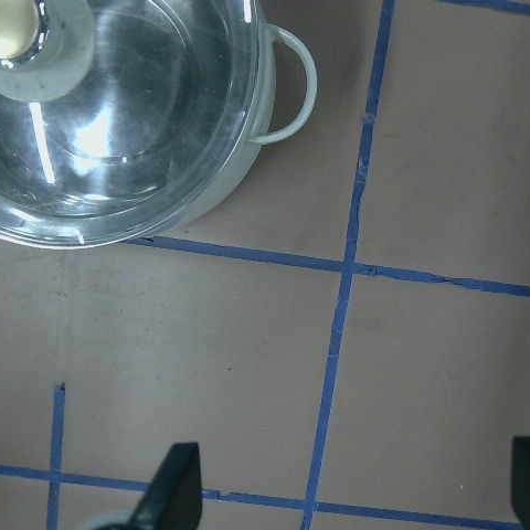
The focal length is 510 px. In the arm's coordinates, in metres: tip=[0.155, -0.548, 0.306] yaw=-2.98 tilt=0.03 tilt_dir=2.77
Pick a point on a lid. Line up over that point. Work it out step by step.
Lid: at (124, 123)
Going straight down, the gripper lands at: (321, 293)
Error right in the picture: about -0.143 m
Error up in the picture: about 0.141 m
Picture right, in the arm's axes = (cos(yaw), sin(yaw)) = (cos(-2.98), sin(-2.98)) = (-0.987, -0.161)
Picture up, in the arm's axes = (-sin(yaw), cos(yaw)) = (0.161, -0.987)
Move = error right * picture right + error up * picture up = -0.143 * (-0.987, -0.161) + 0.141 * (0.161, -0.987) = (0.164, -0.116) m
New position = tip + move = (0.155, -0.548) + (0.164, -0.116) = (0.319, -0.664) m
Distance to move = sqrt(0.164^2 + (-0.116)^2) = 0.201 m
Lined up before the move (within 0.02 m)? 0.201 >= 0.02, so no
